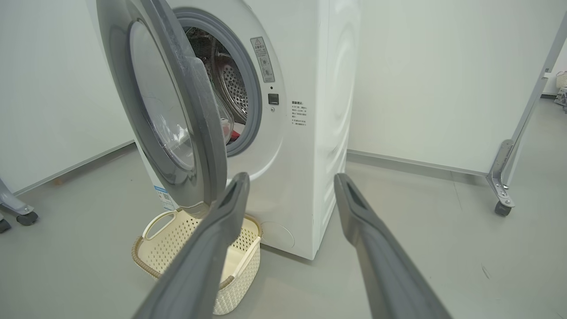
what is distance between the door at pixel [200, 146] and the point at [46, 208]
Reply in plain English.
The door at pixel [200, 146] and the point at [46, 208] are 1107mm apart.
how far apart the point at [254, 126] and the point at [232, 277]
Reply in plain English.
The real-world distance between the point at [254, 126] and the point at [232, 277] is approximately 323mm.
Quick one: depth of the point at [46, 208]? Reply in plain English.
The point at [46, 208] is at a depth of 903mm.
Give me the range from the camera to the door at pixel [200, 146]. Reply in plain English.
The door at pixel [200, 146] is at a depth of 299mm.
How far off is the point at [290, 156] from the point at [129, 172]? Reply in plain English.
As the crow flies, the point at [129, 172] to the point at [290, 156] is 1078mm.
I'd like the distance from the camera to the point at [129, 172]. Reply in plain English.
The point at [129, 172] appears at a camera distance of 1148mm.
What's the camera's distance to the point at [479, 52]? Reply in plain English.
The camera's distance to the point at [479, 52] comes out to 682mm.
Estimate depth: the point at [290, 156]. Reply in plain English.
The estimated depth of the point at [290, 156] from the camera is 461mm.
